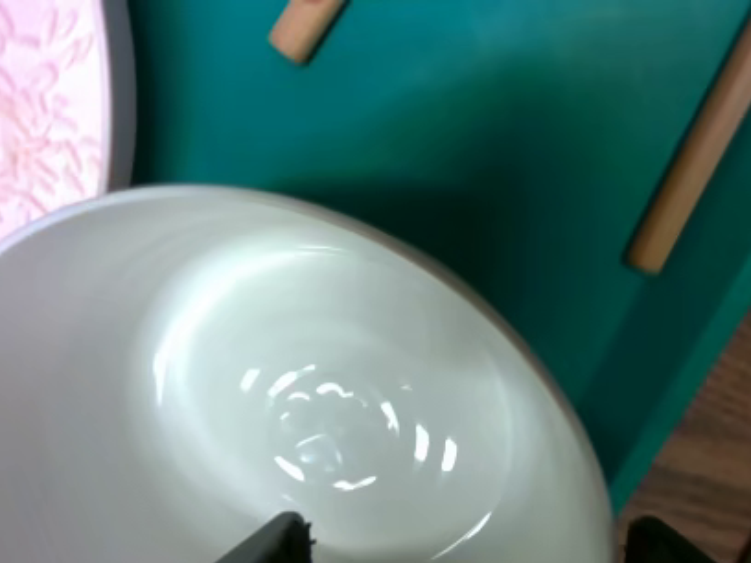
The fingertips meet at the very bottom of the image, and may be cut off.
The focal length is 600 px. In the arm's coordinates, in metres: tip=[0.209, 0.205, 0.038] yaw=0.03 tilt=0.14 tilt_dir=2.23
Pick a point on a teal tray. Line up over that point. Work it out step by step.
Teal tray: at (481, 118)
Spot straight below the gripper: (482, 421)
Gap right in the picture ≈ -0.001 m
Gap up in the picture ≈ 0.066 m
Picture right, in the arm's axes = (cos(yaw), sin(yaw)) = (cos(0.03), sin(0.03)) = (1.000, 0.030)
Picture up, in the arm's axes = (-sin(yaw), cos(yaw)) = (-0.030, 1.000)
Move = gap right × picture right + gap up × picture up = -0.001 × (1.000, 0.030) + 0.066 × (-0.030, 1.000) = (-0.003, 0.066) m
Target = tip + move = (0.209, 0.205) + (-0.003, 0.066) = (0.206, 0.271) m
Distance to move = √((-0.003)² + 0.066²) = 0.066 m
Lined up before moving (within 0.02 m)? 0.066 ≥ 0.02, so no
